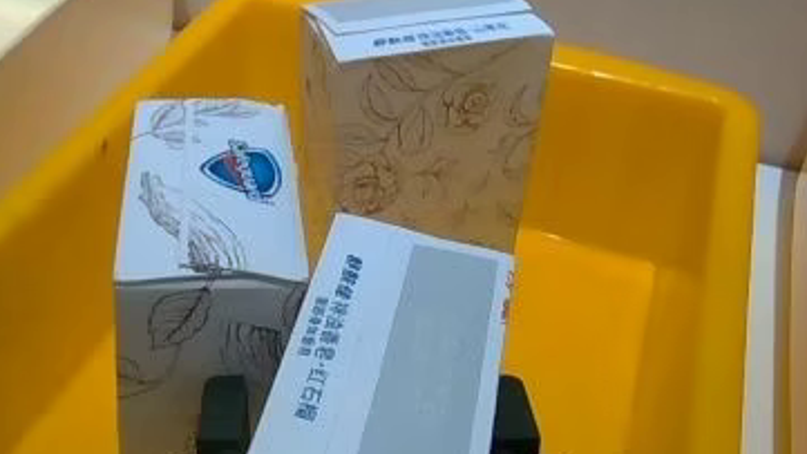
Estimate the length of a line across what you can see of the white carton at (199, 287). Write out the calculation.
Physical span ≈ 3.4 cm
Edge pixels: (115, 287), (302, 287)
Span in the image = 302 - 115 = 187 px
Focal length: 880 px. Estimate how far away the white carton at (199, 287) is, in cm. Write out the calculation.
Depth = focal length * physical span / span in the image = 880 * 3.4 / 187 = 16.0 cm
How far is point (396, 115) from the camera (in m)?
0.23
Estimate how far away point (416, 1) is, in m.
0.24
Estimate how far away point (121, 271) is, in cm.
15.4
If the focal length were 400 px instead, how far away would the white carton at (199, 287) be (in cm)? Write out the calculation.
Depth = focal length * physical span / span in the image = 400 * 3.4 / 187 = 7.3 cm
